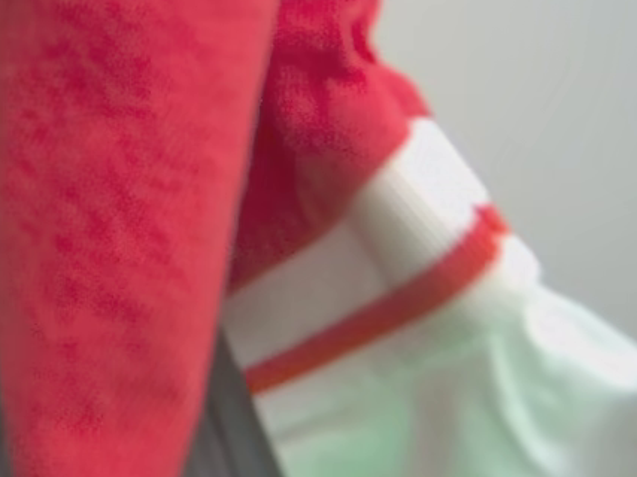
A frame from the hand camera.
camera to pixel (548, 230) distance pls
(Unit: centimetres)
60.6 centimetres.
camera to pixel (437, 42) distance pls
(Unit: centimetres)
55.8 centimetres.
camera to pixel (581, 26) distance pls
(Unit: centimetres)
53.9 centimetres.
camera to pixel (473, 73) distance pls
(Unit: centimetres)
56.4 centimetres.
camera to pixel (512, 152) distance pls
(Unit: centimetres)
58.4 centimetres.
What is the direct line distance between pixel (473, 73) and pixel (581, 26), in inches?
2.9 inches.
